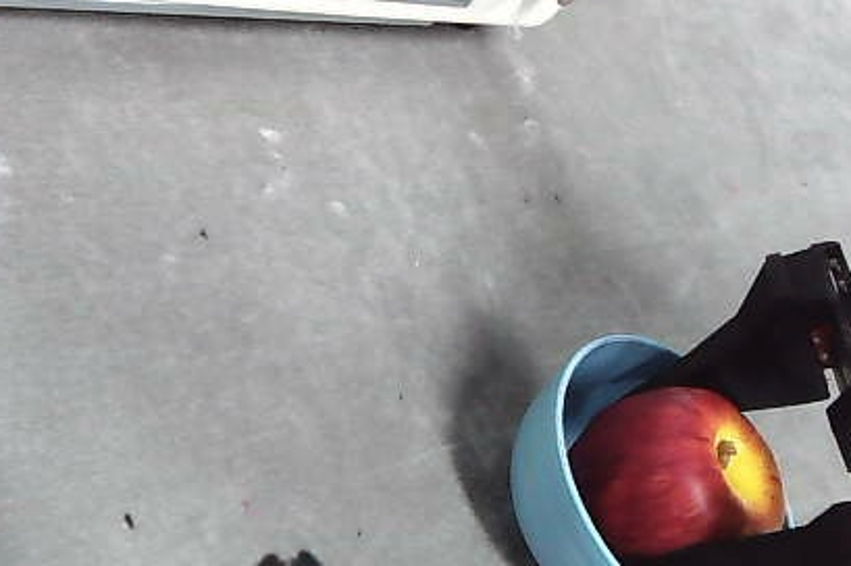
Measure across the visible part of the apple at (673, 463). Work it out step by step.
Actual size ≈ 5.8 cm
Opposite edges: (659, 389), (690, 544)
Size in pixels = sqrt((690 - 659)^2 + (544 - 389)^2) = 158 px
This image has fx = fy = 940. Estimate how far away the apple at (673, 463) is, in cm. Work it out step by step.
Distance from the camera = focal length * actual size / size in pixels = 940 * 5.8 / 158 = 34.5 cm
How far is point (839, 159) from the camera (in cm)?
69.4
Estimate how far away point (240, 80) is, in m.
0.429
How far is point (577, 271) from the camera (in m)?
0.485
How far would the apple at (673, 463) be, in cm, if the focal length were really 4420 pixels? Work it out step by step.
Distance from the camera = focal length * actual size / size in pixels = 4420 * 5.8 / 158 = 162.3 cm
